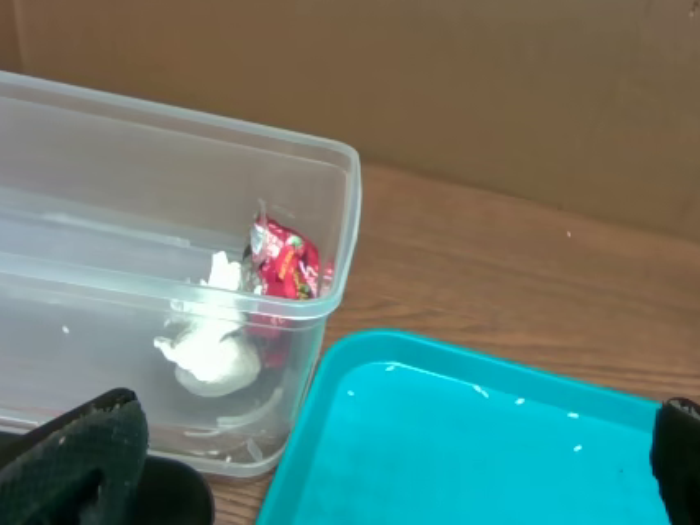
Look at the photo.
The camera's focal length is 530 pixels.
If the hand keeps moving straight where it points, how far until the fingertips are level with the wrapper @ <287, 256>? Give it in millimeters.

255 millimeters

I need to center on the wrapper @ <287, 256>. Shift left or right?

left

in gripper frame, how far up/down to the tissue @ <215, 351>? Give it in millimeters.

97 millimeters down

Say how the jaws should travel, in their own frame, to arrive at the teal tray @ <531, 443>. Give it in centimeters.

7.8 centimeters right; 18.0 centimeters down; 15.7 centimeters forward

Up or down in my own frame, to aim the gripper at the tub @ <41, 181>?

down

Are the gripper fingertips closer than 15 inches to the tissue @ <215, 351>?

yes

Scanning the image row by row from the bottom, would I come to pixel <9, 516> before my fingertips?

yes

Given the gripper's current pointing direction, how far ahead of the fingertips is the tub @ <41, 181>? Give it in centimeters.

28.6 centimeters

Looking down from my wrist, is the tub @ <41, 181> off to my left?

yes

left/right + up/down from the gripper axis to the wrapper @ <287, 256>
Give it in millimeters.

79 millimeters left; 107 millimeters down

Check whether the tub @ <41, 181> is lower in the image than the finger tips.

no

